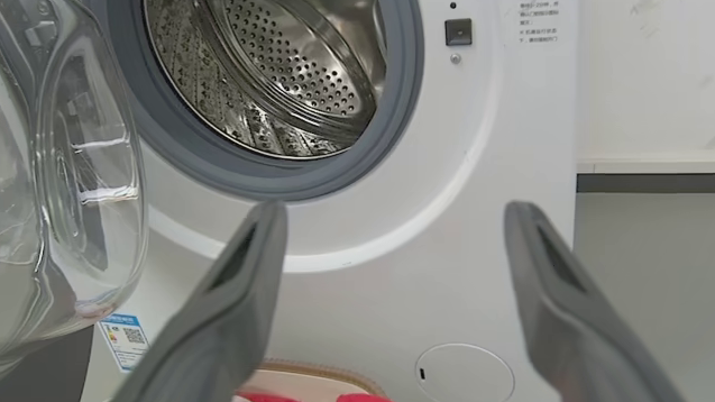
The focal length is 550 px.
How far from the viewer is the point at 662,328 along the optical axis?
2.551 ft

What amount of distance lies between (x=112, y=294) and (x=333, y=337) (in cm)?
33.8

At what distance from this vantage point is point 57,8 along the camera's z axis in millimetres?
393

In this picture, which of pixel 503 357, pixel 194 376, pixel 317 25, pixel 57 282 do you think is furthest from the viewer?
pixel 317 25

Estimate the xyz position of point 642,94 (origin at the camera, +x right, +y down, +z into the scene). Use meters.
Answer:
(0.532, -0.199, 0.996)

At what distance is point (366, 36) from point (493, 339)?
50.5 centimetres

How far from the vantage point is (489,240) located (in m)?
0.530

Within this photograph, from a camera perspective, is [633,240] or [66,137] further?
[633,240]

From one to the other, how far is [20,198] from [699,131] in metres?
1.086

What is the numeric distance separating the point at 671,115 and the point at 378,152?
2.448 feet

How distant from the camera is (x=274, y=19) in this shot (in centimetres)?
89.4

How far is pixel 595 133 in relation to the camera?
3.477 ft

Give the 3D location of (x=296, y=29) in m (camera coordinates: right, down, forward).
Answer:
(-0.099, -0.279, 0.893)

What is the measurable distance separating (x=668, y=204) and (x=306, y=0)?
78.0 cm

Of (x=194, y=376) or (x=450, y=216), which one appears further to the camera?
(x=450, y=216)

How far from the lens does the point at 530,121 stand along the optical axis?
1.503 ft

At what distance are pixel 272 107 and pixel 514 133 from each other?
58.0 cm

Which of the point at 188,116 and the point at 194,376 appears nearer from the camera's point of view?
the point at 194,376

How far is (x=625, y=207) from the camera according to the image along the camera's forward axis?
1061 millimetres

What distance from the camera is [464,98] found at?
48.2cm

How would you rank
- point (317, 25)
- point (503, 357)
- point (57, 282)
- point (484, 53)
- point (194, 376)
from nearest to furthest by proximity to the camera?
point (194, 376), point (57, 282), point (484, 53), point (503, 357), point (317, 25)

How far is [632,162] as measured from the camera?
106.1 cm

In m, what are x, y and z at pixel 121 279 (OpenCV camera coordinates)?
(-0.155, 0.051, 0.370)
